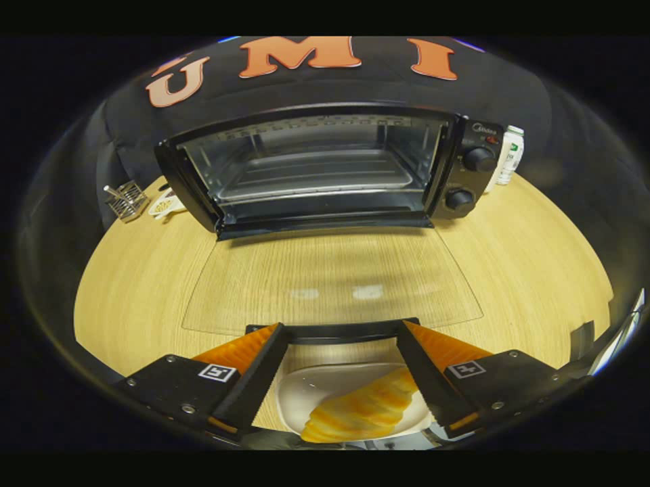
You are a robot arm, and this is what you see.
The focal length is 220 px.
- the ridged golden croissant located at (361, 409) range from camera: 0.143 metres
- the ridged golden croissant located at (361, 409)–point (377, 366) distance: 0.055 metres
- range to the smooth white plate located at (308, 392): 0.171 metres
